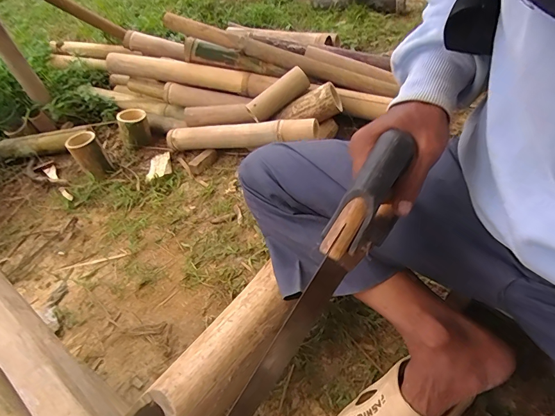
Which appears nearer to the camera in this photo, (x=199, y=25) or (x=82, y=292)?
(x=82, y=292)

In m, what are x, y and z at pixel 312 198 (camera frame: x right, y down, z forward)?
(0.047, -0.013, 0.487)

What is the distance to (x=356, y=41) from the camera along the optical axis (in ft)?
4.48

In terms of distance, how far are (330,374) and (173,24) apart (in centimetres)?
94.3

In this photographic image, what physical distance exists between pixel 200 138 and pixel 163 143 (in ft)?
0.51

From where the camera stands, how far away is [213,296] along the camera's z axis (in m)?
0.70

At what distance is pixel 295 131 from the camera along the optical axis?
88.3 centimetres

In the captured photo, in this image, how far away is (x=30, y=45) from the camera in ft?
4.22

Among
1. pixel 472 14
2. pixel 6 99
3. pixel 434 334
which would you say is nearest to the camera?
pixel 472 14

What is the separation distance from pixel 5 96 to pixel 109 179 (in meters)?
0.50

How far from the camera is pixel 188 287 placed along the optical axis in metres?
0.72

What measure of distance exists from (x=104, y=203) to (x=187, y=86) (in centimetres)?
40.9

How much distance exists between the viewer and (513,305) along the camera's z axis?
0.34 m

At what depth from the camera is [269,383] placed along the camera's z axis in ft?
1.86

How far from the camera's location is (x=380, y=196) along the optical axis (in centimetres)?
30.1

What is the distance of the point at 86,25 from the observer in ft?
4.66

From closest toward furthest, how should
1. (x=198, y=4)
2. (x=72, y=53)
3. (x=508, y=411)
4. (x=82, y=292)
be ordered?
(x=508, y=411) < (x=82, y=292) < (x=72, y=53) < (x=198, y=4)

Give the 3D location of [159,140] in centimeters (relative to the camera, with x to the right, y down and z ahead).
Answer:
(-35.1, -20.2, 107.6)

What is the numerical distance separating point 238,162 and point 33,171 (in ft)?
1.97

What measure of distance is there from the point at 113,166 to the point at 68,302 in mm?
415

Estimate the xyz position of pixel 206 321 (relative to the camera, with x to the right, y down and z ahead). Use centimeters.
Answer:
(-13.0, 20.8, 66.0)

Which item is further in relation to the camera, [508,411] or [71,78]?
[71,78]

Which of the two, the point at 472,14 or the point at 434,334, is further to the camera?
the point at 434,334
